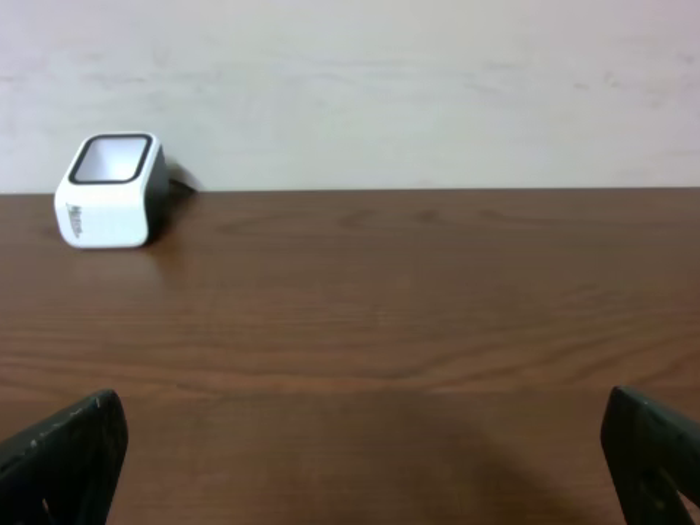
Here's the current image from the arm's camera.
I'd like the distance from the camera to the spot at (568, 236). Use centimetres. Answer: 49.6 centimetres
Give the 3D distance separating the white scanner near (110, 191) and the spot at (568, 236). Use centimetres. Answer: 46.4 centimetres
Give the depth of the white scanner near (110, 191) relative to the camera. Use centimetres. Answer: 45.5 centimetres
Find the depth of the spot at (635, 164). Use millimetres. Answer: 598 millimetres
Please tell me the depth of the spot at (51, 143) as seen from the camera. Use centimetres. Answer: 57.6 centimetres
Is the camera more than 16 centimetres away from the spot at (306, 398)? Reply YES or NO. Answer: YES
